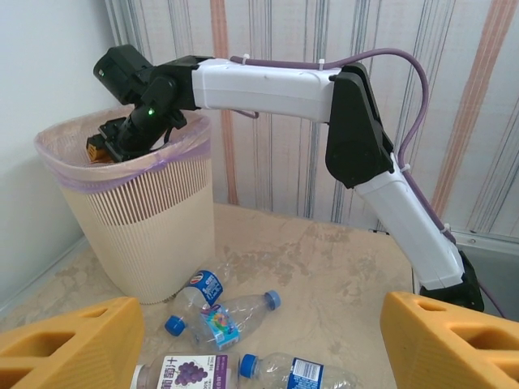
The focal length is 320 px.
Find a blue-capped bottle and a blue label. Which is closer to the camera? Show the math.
Blue-capped bottle: at (280, 370), depth: about 42.8 cm
Blue label: at (204, 279), depth: about 55.9 cm
Depths: 42.8 < 55.9
Closer to the camera: blue-capped bottle
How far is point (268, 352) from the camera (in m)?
0.501
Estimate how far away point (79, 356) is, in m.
0.064
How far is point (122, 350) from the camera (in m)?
0.082
